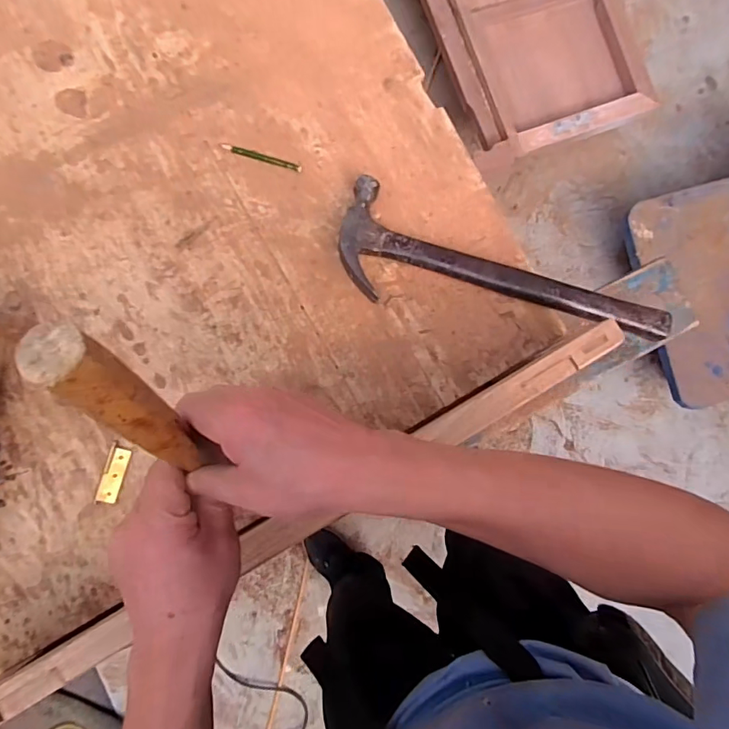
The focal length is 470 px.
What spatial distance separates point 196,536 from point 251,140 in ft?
1.511

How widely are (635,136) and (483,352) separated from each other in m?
1.211

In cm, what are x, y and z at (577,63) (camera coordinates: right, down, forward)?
(53.2, -74.5, 120.7)

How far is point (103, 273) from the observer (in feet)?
1.759

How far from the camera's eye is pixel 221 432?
27.9 cm

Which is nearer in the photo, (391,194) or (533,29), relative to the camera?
(391,194)

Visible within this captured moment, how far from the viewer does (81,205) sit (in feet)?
1.776

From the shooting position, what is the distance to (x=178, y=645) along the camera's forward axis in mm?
270

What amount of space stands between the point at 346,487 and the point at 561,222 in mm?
1324

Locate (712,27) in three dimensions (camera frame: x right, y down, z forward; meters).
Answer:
(1.074, -1.032, 1.490)

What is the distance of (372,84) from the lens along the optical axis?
58.2cm

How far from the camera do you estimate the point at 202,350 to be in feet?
1.766

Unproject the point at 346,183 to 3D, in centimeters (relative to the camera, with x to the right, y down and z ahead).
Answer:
(-2.1, -21.2, 57.3)

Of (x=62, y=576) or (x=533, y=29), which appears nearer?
(x=62, y=576)

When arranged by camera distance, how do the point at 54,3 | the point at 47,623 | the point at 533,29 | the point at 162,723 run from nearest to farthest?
the point at 162,723
the point at 47,623
the point at 54,3
the point at 533,29

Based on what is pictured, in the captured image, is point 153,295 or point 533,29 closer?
point 153,295

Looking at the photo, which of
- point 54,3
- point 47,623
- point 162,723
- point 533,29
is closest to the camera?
point 162,723

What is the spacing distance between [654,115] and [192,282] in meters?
1.518

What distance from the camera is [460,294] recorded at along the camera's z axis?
0.568 metres

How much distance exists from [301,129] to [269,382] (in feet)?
0.983

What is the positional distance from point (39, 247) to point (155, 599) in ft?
1.444

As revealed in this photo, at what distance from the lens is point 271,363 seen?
0.545m

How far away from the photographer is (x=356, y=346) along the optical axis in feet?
1.824
